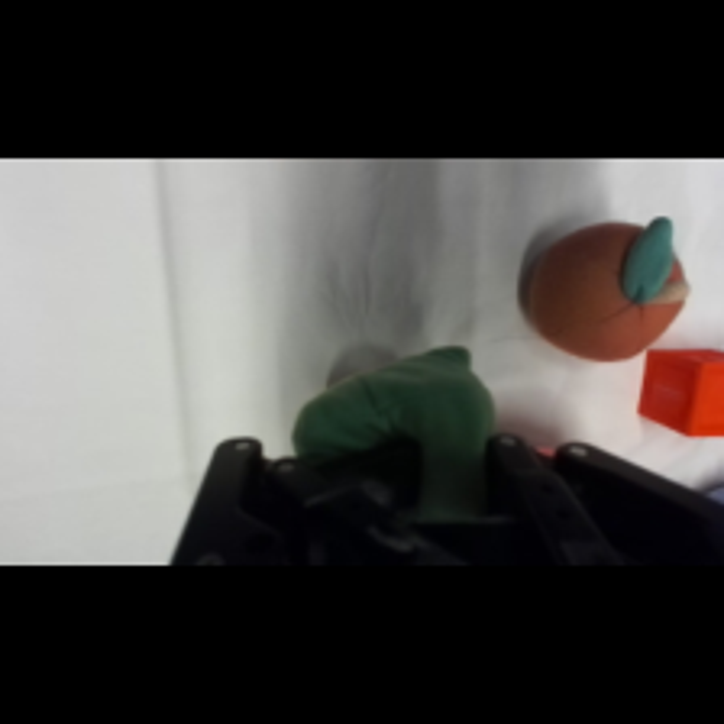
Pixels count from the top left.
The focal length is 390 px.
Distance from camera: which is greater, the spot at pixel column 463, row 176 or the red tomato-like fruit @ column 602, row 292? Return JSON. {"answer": "spot at pixel column 463, row 176"}
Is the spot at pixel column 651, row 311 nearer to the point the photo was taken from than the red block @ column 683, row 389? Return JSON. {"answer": true}
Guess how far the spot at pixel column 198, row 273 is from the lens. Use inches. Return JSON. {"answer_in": 11.7}
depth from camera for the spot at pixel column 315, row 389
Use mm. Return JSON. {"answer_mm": 321}
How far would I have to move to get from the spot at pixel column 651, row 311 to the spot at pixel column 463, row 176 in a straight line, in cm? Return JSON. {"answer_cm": 15.7}
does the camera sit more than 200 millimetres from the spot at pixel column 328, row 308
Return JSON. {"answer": true}
